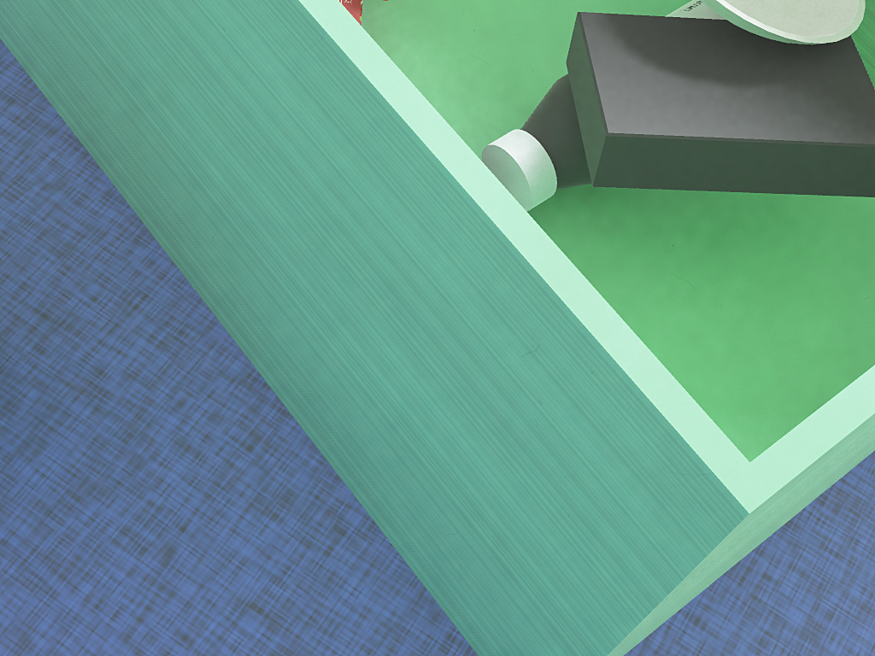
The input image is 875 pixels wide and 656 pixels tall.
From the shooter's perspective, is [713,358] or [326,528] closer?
[326,528]

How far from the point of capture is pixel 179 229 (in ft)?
1.61

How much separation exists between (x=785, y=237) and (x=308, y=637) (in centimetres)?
25.5

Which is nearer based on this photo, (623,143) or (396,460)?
(396,460)

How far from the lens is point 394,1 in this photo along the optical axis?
59.1 centimetres

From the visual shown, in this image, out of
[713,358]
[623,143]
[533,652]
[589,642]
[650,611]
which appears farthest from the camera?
[713,358]

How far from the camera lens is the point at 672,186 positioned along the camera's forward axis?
485 millimetres

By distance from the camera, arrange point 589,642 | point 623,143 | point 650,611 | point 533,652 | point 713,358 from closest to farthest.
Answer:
point 650,611, point 589,642, point 533,652, point 623,143, point 713,358

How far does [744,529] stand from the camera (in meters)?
0.31

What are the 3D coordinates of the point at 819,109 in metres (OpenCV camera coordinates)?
(0.137, -0.078, 0.487)

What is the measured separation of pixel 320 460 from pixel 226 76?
17.0cm

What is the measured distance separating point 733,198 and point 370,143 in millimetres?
285

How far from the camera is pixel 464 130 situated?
56.5 centimetres

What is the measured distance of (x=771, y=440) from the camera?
0.52 m

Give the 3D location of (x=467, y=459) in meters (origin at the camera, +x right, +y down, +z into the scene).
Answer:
(0.008, 0.036, 0.376)

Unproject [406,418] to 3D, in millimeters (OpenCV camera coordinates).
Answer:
(-9, 27, 400)

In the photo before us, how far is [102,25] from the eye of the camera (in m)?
0.44

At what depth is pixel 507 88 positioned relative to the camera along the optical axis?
0.58m

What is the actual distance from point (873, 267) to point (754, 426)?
0.311ft

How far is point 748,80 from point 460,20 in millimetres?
148

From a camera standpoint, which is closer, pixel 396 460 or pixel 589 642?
pixel 589 642

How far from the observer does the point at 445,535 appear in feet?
1.40

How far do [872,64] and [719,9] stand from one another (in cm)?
13.1
